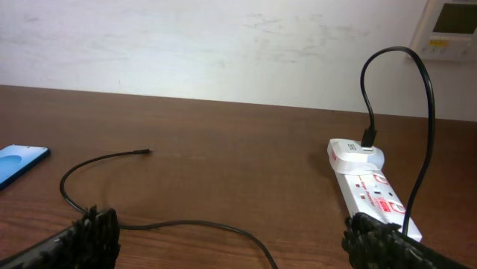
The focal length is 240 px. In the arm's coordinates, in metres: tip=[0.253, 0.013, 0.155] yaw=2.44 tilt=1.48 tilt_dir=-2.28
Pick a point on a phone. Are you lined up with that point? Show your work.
Phone: pixel (20, 157)
Where the gripper would land, going straight down: below the image
Gap right in the image ≈ -0.337 m
Gap up in the image ≈ 0.242 m
Image right, in the arm's axes = (cos(yaw), sin(yaw)) = (cos(2.44), sin(2.44)) = (-0.764, 0.645)
Image up, in the arm's axes = (-sin(yaw), cos(yaw)) = (-0.645, -0.764)
Move = gap right * image right + gap up * image up = -0.337 * (-0.764, 0.645) + 0.242 * (-0.645, -0.764) = (0.101, -0.402) m
Target = tip + move = (0.253, 0.013) + (0.101, -0.402) = (0.354, -0.389) m
Length of the move = sqrt(0.101^2 + (-0.402)^2) = 0.414 m
Lined up (within 0.02 m)? 0.414 >= 0.02, so no
